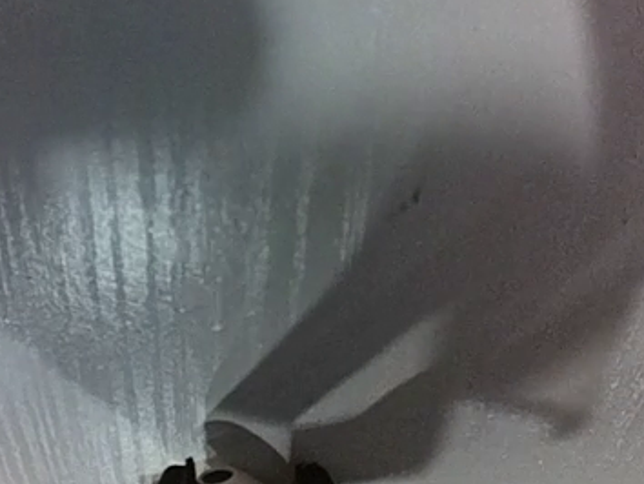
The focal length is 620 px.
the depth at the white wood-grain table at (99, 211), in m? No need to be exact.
0.08 m
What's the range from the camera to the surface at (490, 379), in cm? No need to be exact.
8 cm
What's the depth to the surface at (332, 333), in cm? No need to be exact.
8 cm
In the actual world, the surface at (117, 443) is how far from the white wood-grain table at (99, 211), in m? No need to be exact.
0.05 m
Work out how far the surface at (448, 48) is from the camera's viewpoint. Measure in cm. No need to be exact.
6 cm
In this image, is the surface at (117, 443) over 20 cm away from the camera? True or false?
false
